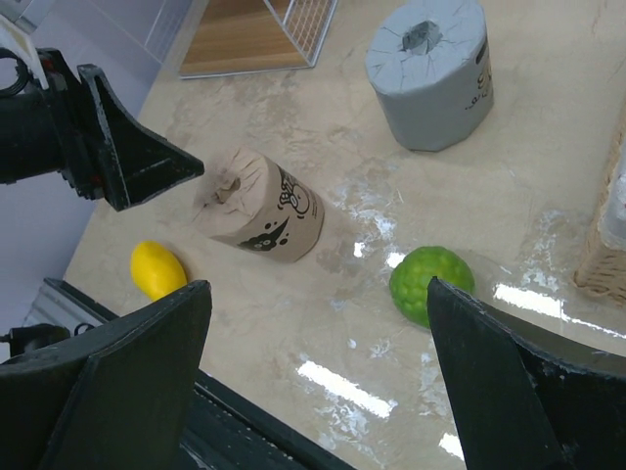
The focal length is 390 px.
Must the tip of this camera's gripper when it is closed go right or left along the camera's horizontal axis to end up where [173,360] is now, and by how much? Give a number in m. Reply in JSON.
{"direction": "left", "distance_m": 0.042}

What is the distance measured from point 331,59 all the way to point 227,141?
0.646 feet

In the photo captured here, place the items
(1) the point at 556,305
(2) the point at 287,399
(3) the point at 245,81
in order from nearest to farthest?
(1) the point at 556,305 < (2) the point at 287,399 < (3) the point at 245,81

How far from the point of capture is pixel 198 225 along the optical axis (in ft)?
1.337

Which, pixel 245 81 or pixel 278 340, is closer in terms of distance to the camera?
pixel 278 340

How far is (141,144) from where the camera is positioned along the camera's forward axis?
291 millimetres

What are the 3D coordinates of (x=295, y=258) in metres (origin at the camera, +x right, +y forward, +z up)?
(-0.030, 0.462, -0.022)

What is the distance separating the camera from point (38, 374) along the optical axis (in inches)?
2.38

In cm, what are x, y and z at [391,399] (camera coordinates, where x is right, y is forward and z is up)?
(6.9, 37.2, -15.3)

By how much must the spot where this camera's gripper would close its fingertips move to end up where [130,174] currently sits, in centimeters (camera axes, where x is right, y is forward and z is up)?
(-14.3, 14.2, 6.8)

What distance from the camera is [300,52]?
53.1cm

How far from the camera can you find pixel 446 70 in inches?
12.69

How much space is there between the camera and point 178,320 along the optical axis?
11.6 centimetres

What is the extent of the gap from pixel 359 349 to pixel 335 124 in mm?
284

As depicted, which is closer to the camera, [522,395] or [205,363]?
[522,395]

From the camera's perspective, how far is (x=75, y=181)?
0.914 feet

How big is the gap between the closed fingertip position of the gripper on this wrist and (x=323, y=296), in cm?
29.3

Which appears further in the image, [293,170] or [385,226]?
[293,170]

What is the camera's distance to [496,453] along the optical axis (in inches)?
3.51

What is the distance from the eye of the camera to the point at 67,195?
27.63 inches

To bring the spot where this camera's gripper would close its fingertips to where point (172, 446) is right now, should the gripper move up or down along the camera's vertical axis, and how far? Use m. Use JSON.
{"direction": "down", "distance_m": 0.042}

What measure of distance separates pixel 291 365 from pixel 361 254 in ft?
0.484

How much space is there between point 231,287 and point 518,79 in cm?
41.5

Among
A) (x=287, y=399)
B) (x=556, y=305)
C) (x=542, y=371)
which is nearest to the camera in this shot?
(x=542, y=371)

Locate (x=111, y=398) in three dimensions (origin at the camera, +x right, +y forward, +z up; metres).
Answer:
(-0.044, 0.080, -0.033)

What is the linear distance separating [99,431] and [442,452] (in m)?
0.338

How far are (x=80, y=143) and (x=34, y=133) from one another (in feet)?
0.088
